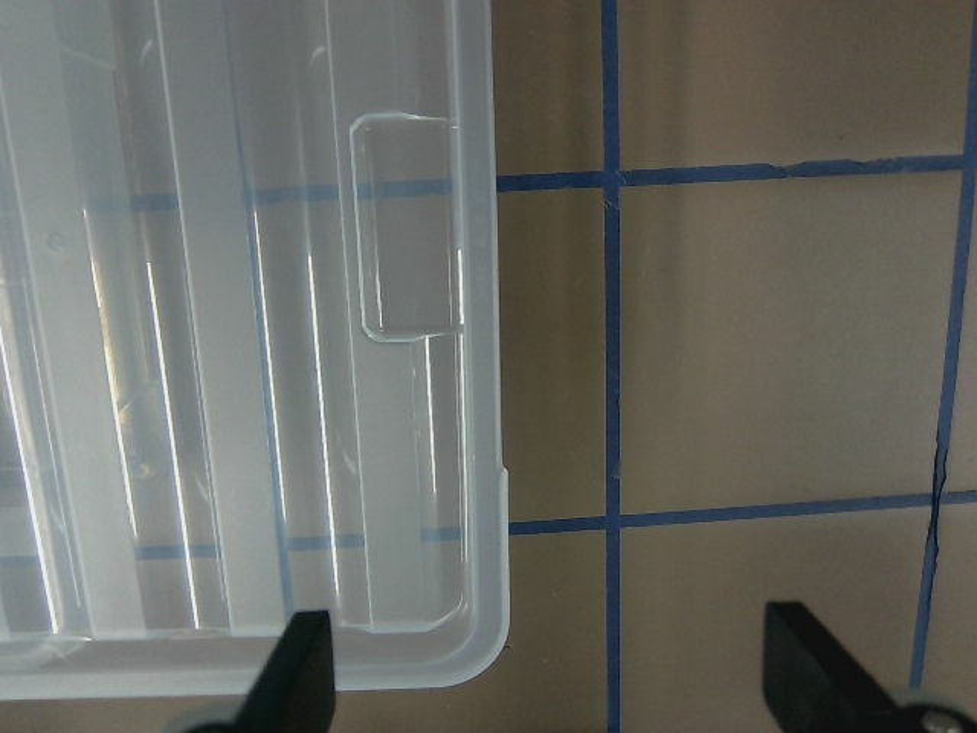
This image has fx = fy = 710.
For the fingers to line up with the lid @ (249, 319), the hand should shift 6.7in left.
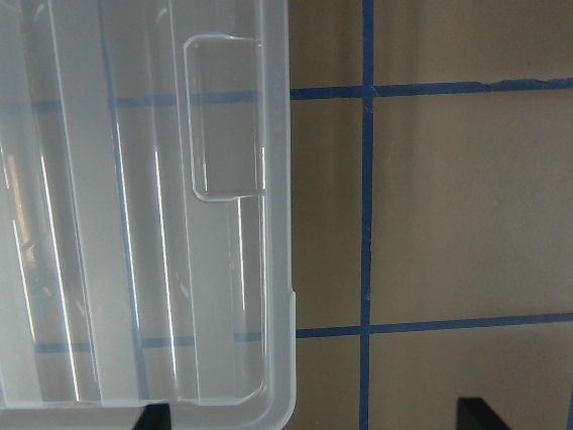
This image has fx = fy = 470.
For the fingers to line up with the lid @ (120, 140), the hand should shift 6.2in left.
